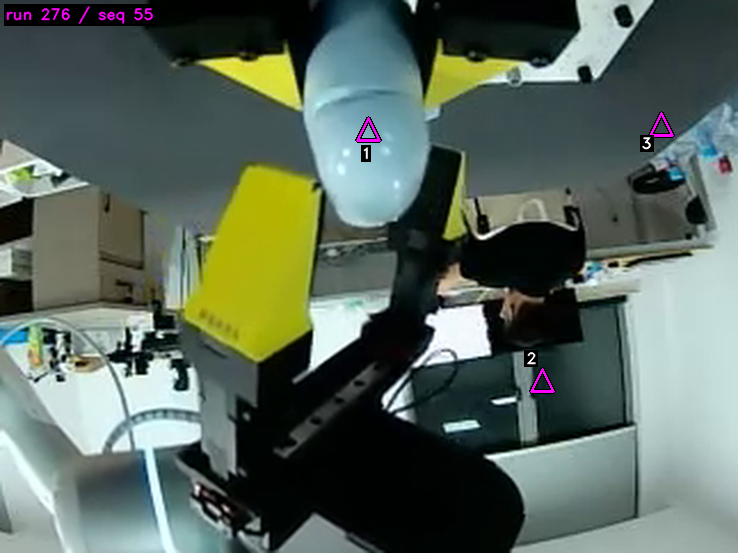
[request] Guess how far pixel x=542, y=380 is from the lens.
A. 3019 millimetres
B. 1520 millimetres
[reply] A.
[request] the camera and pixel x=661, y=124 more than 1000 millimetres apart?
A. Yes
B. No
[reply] B.
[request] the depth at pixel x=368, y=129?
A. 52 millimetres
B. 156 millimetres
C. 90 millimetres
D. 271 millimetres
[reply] C.
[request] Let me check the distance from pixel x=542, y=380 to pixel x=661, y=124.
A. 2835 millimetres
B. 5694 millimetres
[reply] A.
